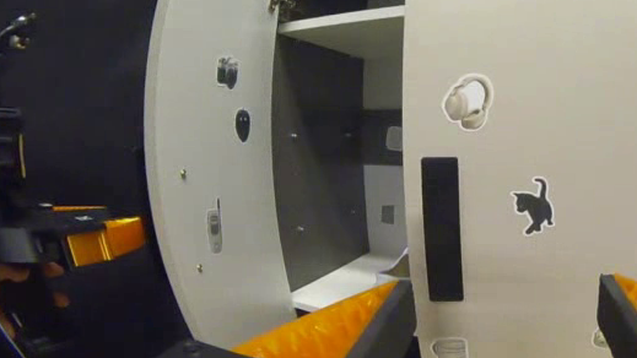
* **farthest of the surface at (523, 226) and the shoe cabinet at (350, 23):** shoe cabinet at (350, 23)
* **depth of the surface at (538, 282) (cm):** 33.6
* **true distance the surface at (389, 212) to the shoe cabinet at (350, 23) (cm):** 44.2
* **the surface at (269, 47) camera range (cm):** 51.3
* **sensor-to-surface at (593, 52) distance (cm):** 27.6
* **3D dist the surface at (269, 47) to the surface at (540, 135) (cm):** 37.4
* **nearer item, the surface at (274, 172) vs the surface at (389, 212):** surface at (274, 172)
* **the surface at (540, 135) observed depth (cm):** 31.2
